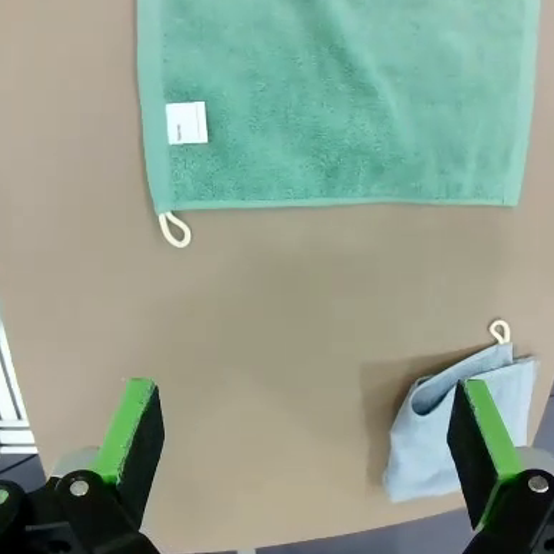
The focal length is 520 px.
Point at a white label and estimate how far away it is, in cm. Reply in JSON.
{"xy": [186, 118], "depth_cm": 38.1}
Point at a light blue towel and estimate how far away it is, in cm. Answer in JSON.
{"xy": [421, 468], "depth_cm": 53.5}
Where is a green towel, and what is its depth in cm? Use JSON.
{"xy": [354, 43], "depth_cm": 38.3}
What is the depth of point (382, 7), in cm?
37.6
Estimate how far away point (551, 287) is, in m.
0.522
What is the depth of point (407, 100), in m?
0.410
